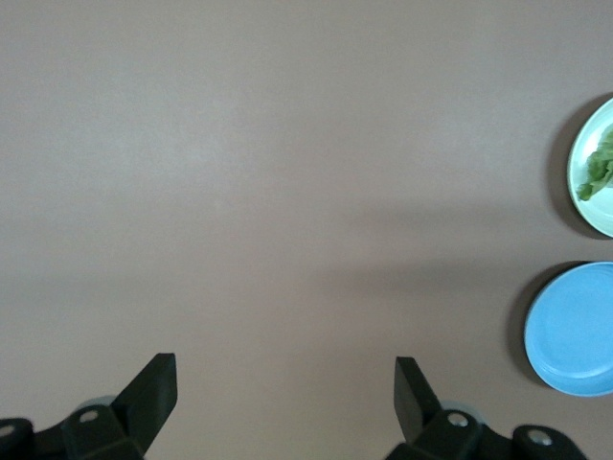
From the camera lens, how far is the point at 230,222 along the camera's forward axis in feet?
1.618

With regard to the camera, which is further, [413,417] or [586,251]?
[586,251]

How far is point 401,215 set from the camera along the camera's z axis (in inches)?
19.65

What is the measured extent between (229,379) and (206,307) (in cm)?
11.1

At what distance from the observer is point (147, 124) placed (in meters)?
0.471

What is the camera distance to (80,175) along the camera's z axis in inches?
18.82

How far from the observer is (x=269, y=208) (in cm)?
49.2

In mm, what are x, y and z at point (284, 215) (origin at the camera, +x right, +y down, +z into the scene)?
(-33, -25, 494)

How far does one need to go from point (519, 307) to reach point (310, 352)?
0.998ft

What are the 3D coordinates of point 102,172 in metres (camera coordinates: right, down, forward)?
(-0.269, -0.079, 0.478)

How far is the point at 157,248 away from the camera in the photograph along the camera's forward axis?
0.496m

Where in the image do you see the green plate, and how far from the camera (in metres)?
(596, 210), 0.497 metres

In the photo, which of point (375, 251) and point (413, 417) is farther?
point (375, 251)

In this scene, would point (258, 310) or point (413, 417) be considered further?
point (258, 310)

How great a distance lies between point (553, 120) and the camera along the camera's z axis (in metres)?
0.487

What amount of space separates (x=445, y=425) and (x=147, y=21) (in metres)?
0.528

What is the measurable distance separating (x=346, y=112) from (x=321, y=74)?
57 millimetres

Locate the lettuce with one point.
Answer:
(600, 172)

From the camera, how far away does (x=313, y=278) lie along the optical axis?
508 millimetres
